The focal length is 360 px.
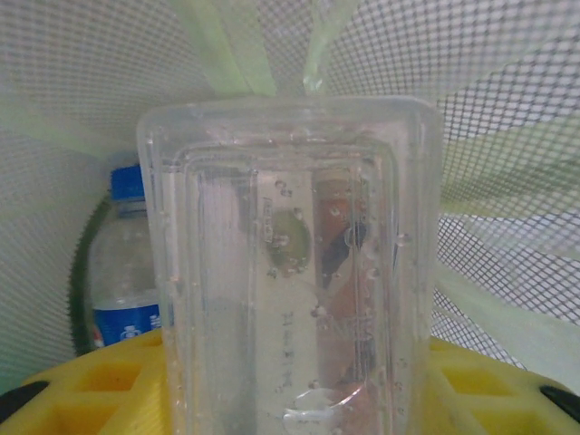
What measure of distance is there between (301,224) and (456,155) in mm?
97

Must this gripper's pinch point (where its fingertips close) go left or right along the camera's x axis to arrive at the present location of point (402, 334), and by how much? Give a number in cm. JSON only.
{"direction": "right", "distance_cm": 2.3}

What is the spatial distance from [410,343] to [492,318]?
0.101 m

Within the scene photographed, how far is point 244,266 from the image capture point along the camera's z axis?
0.072 meters

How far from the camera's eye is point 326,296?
0.241 ft

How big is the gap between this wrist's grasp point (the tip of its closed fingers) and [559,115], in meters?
0.096

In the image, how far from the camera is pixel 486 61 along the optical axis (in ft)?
0.334

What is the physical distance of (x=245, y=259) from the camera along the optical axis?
0.235ft

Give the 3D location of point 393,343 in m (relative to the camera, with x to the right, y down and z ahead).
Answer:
(0.023, 0.028, 0.078)

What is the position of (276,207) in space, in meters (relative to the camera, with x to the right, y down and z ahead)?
(-0.002, -0.002, 0.072)

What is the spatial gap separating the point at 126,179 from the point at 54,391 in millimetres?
144

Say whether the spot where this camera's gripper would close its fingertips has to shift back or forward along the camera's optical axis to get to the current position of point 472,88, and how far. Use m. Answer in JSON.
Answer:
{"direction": "forward", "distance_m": 0.019}

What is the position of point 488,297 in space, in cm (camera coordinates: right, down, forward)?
(8.8, 3.5, 15.6)

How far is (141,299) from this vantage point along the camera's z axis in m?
0.175

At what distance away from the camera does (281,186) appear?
0.072 m

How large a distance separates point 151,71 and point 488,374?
12.8 cm

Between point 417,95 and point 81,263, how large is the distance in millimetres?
191

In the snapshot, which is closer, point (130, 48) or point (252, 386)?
point (252, 386)

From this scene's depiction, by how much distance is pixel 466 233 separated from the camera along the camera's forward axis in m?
0.164

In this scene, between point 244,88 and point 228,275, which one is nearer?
point 228,275

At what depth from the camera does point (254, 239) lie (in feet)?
0.234

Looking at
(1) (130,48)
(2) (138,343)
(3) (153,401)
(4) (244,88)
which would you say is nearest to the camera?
(3) (153,401)

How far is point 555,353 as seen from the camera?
4.88 inches

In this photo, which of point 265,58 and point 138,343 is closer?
point 138,343

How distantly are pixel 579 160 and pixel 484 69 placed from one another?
3.7 cm

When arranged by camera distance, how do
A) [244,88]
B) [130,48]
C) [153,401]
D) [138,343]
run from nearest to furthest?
1. [153,401]
2. [138,343]
3. [130,48]
4. [244,88]

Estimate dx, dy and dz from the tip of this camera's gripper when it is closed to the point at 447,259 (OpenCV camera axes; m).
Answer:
(0.080, -0.012, 0.088)
